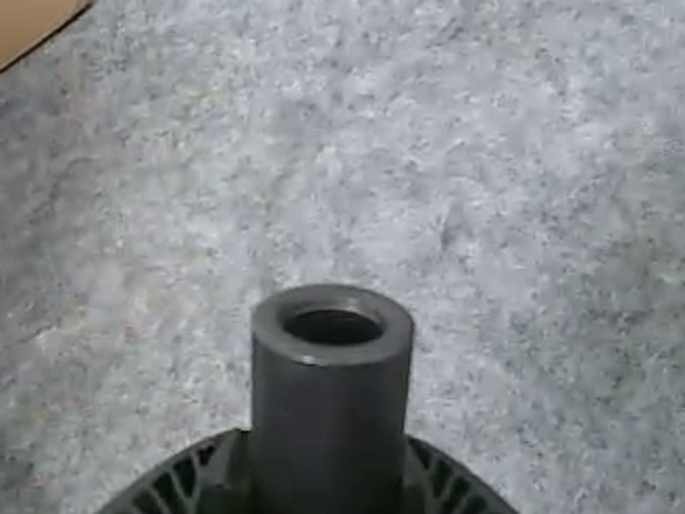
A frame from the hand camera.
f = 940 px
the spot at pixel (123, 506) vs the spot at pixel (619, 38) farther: the spot at pixel (619, 38)
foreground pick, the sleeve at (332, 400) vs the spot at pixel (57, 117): the sleeve at (332, 400)
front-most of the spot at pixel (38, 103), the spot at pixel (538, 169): the spot at pixel (538, 169)
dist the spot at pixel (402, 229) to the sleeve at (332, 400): 6.1 inches
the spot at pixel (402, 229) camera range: 10.3 inches
